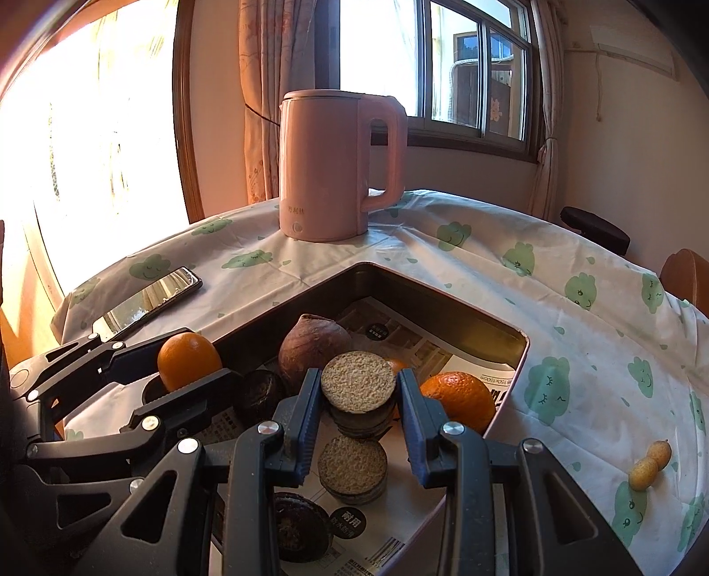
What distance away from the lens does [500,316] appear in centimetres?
23.2

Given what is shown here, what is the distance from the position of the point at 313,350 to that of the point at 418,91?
4.894 feet

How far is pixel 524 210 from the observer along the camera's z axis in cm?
182.3

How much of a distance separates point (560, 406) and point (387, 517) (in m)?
0.15

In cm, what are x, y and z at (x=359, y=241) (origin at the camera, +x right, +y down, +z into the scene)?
(0.2, -9.0, 37.5)

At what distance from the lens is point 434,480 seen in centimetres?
6.4

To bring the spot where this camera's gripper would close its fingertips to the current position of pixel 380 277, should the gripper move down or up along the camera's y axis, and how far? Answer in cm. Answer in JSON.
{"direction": "up", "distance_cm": 6.0}

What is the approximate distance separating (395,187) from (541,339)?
258 mm

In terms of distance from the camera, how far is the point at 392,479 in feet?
0.41

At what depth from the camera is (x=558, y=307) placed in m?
0.24

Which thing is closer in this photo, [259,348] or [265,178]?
[259,348]

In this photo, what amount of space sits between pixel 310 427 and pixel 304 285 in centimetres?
20.4

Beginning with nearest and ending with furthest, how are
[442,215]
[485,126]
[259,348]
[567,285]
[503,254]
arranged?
[259,348] < [567,285] < [503,254] < [442,215] < [485,126]

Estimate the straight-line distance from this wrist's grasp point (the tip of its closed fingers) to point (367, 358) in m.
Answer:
0.02

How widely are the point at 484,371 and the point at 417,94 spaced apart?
4.815 ft

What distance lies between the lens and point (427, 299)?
0.20m

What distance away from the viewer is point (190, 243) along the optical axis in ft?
1.11

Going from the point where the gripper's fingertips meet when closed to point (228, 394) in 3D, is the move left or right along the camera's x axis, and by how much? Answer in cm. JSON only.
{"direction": "left", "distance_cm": 5.7}

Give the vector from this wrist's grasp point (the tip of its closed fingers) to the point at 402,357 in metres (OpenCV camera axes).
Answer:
(0.032, 0.003, 0.070)

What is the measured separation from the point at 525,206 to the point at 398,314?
7.282ft

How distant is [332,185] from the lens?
0.34m

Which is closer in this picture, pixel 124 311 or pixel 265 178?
pixel 124 311

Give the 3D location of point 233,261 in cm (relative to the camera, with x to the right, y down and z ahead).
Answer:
(-16.4, -5.8, 33.1)

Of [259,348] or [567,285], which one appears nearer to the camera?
[259,348]

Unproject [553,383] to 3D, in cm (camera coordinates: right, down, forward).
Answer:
(15.5, 6.2, 16.9)

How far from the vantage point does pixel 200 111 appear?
0.65 metres

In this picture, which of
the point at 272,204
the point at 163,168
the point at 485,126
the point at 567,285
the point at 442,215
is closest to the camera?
the point at 567,285
